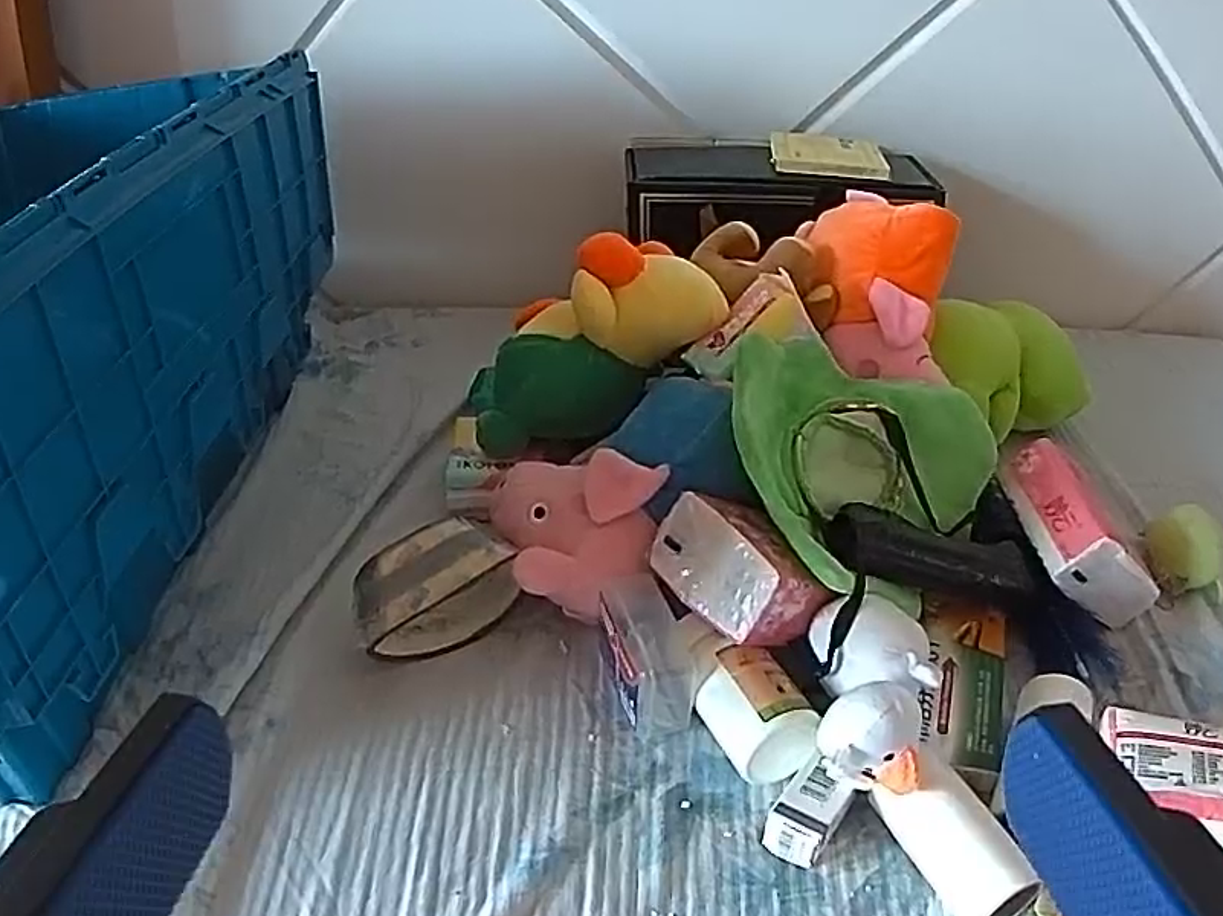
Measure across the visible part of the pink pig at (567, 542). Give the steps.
Actual span ~ 9.1 cm
Edges: (554, 600), (588, 454)
Span in pixels = sqrt((588 - 554)**2 + (600 - 454)**2) = 150 px
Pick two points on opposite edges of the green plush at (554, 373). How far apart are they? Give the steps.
Actual span ~ 7.5 cm
Edges: (548, 336), (565, 440)
Span in pixels = sqrt((565 - 548)**2 + (440 - 336)**2) = 105 px
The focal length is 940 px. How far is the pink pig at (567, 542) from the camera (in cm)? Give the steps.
Distance from the camera = focal length * actual span / span in pixels = 940 * 9.1 / 150 = 57.0 cm
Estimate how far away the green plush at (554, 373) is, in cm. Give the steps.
Distance from the camera = focal length * actual span / span in pixels = 940 * 7.5 / 105 = 67.1 cm
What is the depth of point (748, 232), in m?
0.73
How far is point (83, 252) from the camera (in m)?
0.42
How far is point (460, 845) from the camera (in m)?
0.46
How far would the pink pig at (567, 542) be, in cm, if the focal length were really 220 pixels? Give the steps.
Distance from the camera = focal length * actual span / span in pixels = 220 * 9.1 / 150 = 13.3 cm
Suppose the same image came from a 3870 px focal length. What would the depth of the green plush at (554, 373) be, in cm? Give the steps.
Distance from the camera = focal length * actual span / span in pixels = 3870 * 7.5 / 105 = 276.4 cm
